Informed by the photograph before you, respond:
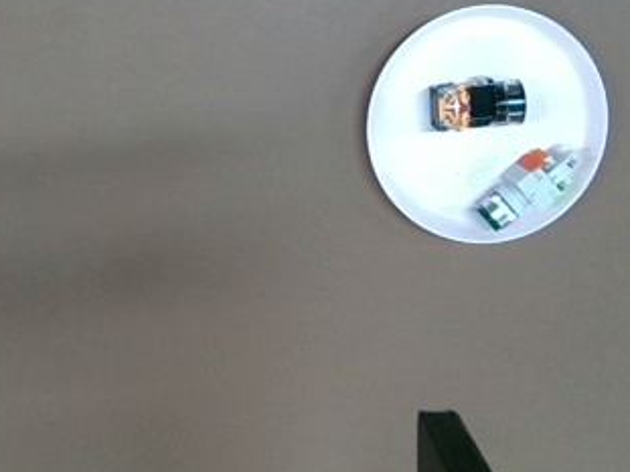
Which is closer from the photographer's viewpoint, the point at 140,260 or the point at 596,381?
the point at 140,260

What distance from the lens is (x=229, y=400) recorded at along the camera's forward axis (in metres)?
0.67

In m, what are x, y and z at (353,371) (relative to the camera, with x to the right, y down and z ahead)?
(0.030, 0.111, 0.675)

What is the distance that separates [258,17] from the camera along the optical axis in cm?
58.8

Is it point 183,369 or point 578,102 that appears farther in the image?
point 183,369

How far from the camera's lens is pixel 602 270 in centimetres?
66.7

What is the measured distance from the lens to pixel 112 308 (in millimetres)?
643

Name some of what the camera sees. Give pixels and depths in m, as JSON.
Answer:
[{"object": "switch", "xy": [475, 102], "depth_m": 0.589}]

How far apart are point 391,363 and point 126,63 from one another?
12.89 inches

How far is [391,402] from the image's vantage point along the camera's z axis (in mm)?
685

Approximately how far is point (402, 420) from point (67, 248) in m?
0.31

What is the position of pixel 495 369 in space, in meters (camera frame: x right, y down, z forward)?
(0.148, 0.109, 0.684)

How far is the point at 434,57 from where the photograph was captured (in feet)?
1.98

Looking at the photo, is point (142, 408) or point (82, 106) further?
point (142, 408)

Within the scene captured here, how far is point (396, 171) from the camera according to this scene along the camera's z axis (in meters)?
0.62

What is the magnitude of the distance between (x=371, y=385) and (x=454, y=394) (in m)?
0.07

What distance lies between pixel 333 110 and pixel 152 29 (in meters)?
0.15

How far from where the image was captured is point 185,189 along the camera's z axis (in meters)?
0.62
